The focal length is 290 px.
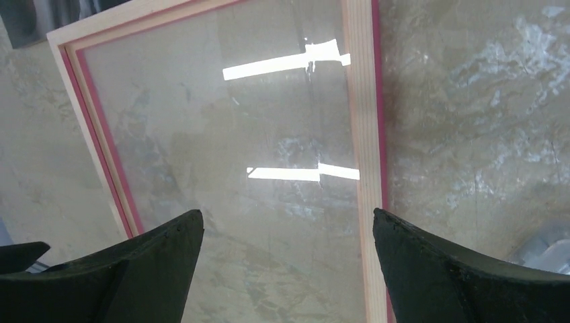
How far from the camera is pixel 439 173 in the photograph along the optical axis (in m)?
0.19

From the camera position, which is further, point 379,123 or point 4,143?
point 4,143

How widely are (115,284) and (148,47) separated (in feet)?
0.83

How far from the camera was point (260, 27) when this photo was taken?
0.697 feet

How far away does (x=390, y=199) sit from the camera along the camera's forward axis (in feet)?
0.70

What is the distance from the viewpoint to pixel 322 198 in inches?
9.46

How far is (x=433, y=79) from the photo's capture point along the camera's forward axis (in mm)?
176

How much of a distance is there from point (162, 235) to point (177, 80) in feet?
0.66

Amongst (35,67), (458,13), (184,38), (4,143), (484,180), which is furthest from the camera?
(4,143)

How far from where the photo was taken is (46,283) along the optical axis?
2.07 inches

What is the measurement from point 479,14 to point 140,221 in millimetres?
403

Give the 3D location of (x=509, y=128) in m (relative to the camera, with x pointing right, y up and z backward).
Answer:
(0.127, 0.021, -0.167)

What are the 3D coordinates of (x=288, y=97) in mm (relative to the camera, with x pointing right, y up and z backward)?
(-2, 52, -222)

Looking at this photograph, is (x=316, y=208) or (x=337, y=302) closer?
(x=316, y=208)

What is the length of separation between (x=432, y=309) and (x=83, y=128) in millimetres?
394

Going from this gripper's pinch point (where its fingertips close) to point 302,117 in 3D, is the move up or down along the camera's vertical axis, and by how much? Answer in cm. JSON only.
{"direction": "up", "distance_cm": 6.3}

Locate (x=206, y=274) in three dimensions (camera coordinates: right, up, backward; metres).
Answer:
(-0.102, -0.131, -0.352)

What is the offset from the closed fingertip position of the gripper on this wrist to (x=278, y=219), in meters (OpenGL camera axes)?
(-0.009, -0.024, -0.122)

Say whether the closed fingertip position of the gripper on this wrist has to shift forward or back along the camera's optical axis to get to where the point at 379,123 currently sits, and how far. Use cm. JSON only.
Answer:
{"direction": "forward", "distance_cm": 5.0}

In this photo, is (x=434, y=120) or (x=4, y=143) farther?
(x=4, y=143)

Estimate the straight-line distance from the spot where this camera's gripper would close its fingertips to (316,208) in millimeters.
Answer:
101

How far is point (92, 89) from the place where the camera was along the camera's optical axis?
32.4 centimetres

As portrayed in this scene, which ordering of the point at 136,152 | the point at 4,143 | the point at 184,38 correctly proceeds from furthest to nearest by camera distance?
the point at 4,143 > the point at 136,152 > the point at 184,38

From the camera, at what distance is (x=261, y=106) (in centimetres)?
23.6

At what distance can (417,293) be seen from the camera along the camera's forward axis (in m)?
0.10

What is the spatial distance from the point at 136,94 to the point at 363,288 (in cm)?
28.8

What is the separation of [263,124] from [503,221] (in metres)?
0.18
